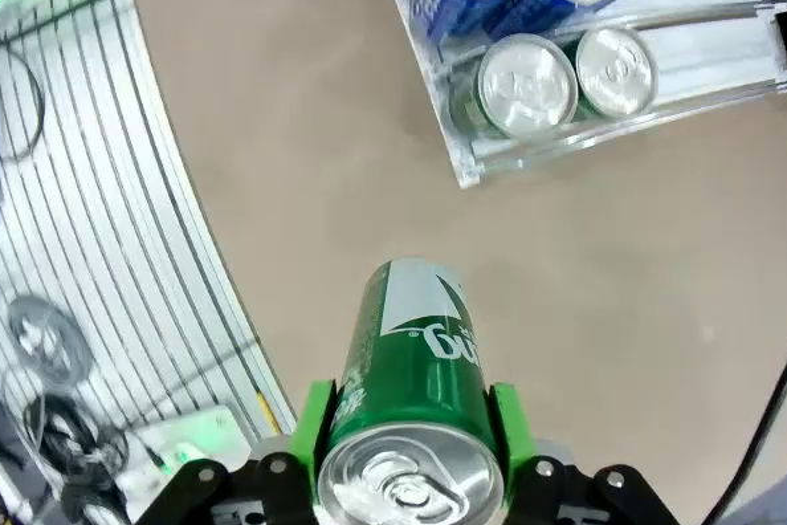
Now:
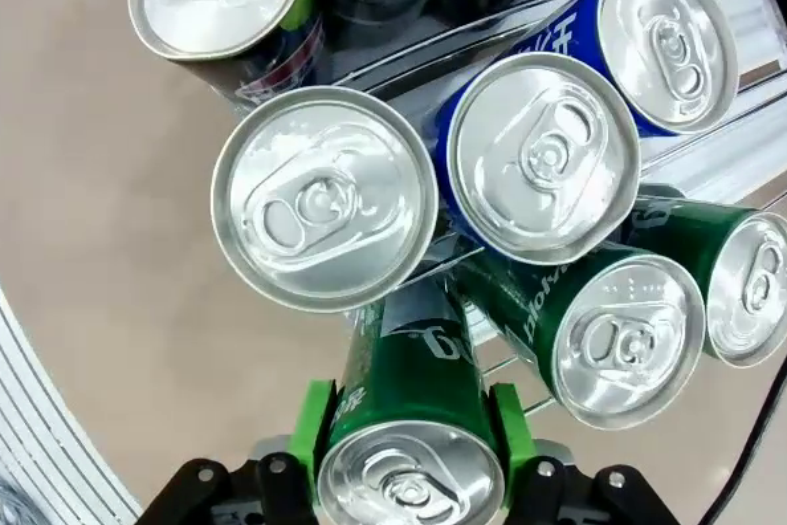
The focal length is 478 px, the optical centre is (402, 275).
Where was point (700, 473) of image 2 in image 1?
[688, 320]
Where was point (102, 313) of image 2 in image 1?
[245, 90]
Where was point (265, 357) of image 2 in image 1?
[369, 132]
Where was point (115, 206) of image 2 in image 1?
[277, 15]
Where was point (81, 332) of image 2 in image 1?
[222, 104]
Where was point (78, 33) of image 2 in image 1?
out of view
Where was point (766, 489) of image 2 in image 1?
[748, 369]
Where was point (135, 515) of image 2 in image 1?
[183, 336]
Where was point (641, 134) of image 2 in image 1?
out of view
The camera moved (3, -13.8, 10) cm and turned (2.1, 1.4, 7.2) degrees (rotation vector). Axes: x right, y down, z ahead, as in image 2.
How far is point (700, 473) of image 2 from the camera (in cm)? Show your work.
Same point in image 1: (688, 320)
Lens distortion: too large to triangulate
Estimated depth ≈ 31.5 cm
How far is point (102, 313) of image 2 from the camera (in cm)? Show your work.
Same point in image 1: (245, 90)
Lens distortion: too large to triangulate
Estimated depth ≈ 24.4 cm
